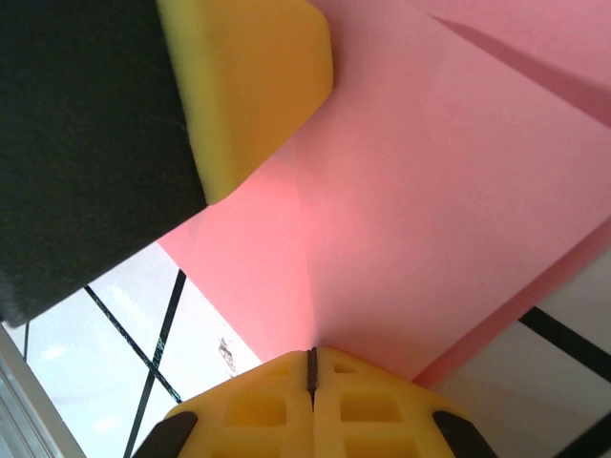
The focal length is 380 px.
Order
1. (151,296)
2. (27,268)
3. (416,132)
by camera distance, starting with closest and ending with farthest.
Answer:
(27,268)
(416,132)
(151,296)

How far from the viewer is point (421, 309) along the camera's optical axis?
0.08m

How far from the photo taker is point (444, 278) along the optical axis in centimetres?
7.4

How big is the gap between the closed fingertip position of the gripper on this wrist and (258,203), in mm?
44

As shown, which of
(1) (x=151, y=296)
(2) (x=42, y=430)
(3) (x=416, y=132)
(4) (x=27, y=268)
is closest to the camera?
(4) (x=27, y=268)

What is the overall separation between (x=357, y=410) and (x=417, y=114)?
57 mm

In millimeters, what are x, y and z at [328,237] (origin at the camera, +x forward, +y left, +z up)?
(87, -5, -1)

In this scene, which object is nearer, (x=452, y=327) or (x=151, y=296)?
(x=452, y=327)

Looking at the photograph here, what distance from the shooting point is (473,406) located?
75mm

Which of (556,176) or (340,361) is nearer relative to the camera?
(556,176)

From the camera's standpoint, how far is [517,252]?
0.07 meters

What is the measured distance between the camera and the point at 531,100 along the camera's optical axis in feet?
0.20

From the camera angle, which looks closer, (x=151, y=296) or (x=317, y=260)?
(x=317, y=260)

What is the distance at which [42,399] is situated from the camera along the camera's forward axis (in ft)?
0.72

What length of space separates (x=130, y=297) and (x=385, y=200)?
109mm

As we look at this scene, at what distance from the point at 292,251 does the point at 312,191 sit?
16 mm

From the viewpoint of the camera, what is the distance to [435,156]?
2.77 inches

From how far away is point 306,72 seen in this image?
0.07m

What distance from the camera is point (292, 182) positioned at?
9.0 cm

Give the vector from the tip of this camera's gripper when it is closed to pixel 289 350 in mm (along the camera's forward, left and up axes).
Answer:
(7, 6, 3)

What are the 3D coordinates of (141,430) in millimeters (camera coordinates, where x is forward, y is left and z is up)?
(156, 68, -82)

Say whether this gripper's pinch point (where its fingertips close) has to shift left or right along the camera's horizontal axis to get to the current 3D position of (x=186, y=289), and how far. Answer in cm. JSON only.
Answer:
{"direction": "left", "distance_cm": 4.0}

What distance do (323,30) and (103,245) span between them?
2.14 inches

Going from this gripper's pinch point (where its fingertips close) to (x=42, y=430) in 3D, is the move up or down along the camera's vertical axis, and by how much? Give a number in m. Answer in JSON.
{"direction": "down", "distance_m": 0.087}

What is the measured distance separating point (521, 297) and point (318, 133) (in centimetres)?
5.2

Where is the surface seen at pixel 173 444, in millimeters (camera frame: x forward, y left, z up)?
(56, 20, -31)
